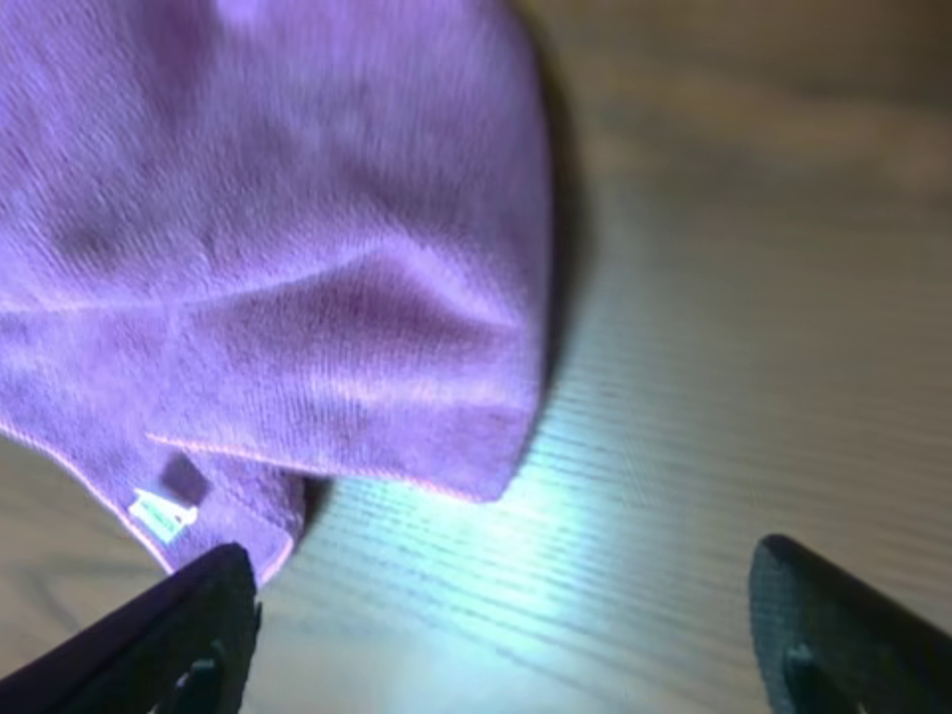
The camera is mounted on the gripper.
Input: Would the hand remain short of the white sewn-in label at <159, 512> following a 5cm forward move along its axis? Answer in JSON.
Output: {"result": true}
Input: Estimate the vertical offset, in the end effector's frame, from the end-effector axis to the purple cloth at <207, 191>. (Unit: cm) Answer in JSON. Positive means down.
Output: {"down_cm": -3.9}
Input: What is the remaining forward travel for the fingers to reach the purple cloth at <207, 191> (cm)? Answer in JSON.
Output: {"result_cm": 10.4}
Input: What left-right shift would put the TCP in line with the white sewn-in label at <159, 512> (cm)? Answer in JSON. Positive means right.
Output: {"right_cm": -12.4}
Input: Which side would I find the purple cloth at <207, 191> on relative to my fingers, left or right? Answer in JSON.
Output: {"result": "left"}
